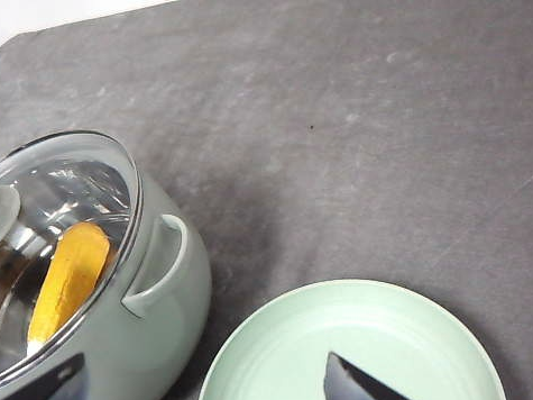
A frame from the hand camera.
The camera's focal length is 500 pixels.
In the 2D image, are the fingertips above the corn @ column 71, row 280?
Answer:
No.
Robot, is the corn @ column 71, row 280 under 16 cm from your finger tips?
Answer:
No
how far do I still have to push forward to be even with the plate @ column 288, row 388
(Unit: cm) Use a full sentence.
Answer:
The approach depth from the fingertips to the plate @ column 288, row 388 is about 20.1 cm.
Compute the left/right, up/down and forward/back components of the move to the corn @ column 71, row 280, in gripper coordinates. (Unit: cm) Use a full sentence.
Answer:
In the end effector's frame, the offset from the fingertips to the corn @ column 71, row 280 is 11.5 cm left, 9.3 cm down and 28.2 cm forward.
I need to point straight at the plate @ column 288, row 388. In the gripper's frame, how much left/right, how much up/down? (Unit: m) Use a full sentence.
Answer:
Aligning the claw with the plate @ column 288, row 388 in the gripper's frame takes 0.061 m right and 0.146 m down.
